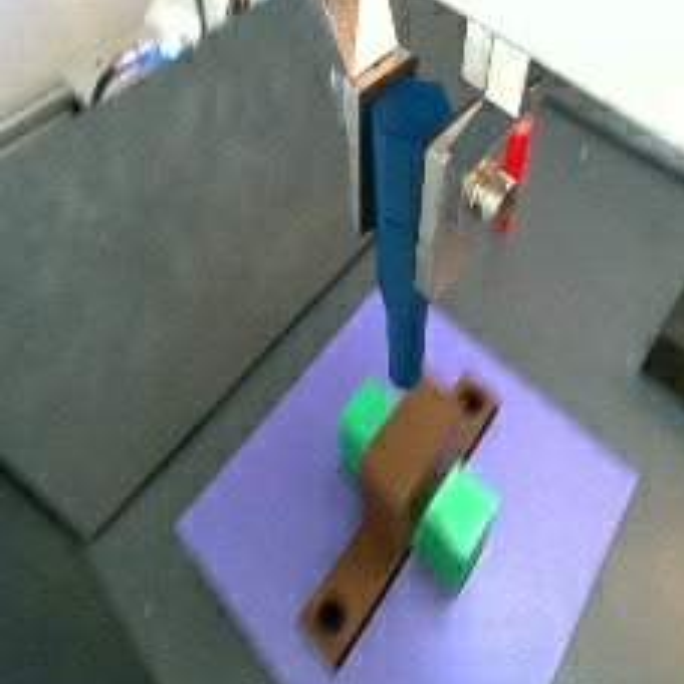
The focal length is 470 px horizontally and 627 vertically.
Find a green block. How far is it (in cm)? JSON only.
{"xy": [450, 534], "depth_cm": 26.1}
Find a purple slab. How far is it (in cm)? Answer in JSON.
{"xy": [278, 513], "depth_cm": 32.4}
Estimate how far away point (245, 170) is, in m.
0.434
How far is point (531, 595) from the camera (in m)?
0.296
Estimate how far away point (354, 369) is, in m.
0.379
